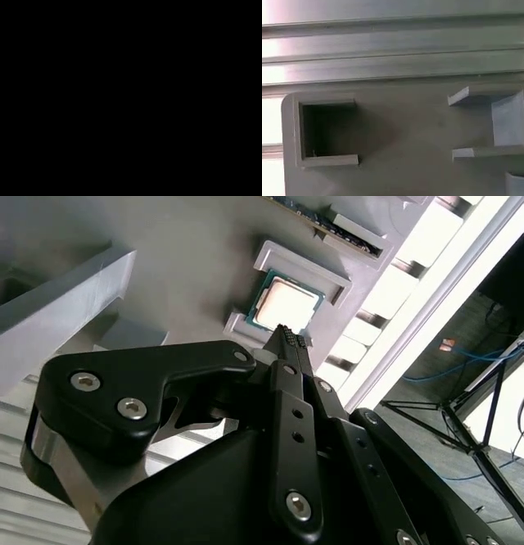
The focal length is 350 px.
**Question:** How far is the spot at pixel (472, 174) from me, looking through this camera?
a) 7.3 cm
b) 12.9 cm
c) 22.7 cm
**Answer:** c

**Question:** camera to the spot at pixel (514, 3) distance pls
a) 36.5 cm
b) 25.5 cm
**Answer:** b

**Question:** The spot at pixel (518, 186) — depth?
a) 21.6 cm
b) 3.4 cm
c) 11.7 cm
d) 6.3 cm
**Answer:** a

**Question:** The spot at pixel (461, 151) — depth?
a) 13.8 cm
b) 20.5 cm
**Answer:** b

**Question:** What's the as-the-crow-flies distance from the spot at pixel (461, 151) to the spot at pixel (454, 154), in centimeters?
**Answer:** 1.8 cm

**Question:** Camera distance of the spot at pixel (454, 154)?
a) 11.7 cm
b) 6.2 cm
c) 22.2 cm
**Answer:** c

